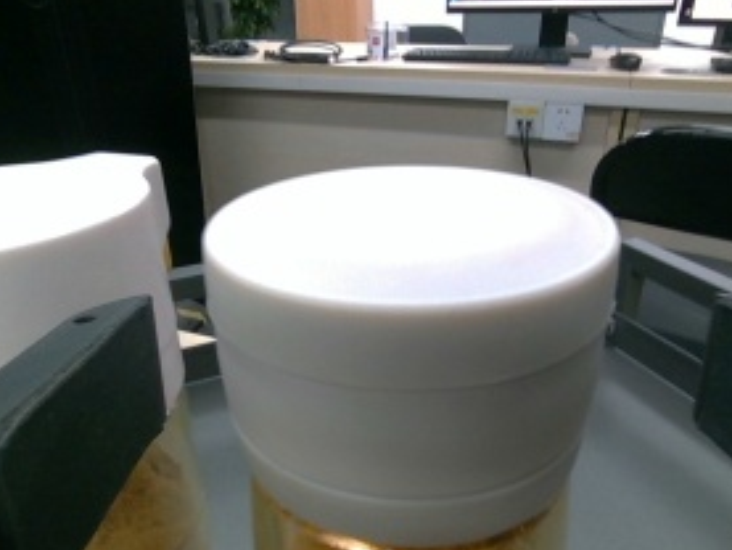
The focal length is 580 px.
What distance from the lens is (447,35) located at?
2026 millimetres

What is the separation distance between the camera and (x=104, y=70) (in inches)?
52.80

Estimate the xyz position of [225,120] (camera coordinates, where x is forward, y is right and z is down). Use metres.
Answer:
(1.690, -0.408, -0.451)

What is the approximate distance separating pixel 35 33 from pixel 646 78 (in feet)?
4.545

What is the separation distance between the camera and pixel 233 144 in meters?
1.716

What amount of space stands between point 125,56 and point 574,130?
1.065 meters

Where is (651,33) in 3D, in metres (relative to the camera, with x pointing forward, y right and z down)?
(1.671, 0.835, -0.708)

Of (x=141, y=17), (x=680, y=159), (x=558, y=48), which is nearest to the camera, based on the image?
(x=680, y=159)

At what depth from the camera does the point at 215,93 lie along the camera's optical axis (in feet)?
5.463

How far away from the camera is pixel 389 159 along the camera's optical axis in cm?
157.7

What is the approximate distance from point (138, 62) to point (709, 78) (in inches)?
51.40

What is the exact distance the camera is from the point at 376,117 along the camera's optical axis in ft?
5.043

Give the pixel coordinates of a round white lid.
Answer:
(413, 308)

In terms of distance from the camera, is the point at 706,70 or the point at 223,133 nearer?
the point at 706,70

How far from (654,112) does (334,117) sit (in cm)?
79.5

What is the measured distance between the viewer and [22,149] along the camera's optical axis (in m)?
1.432

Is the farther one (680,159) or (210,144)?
(210,144)

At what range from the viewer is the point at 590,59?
5.049ft
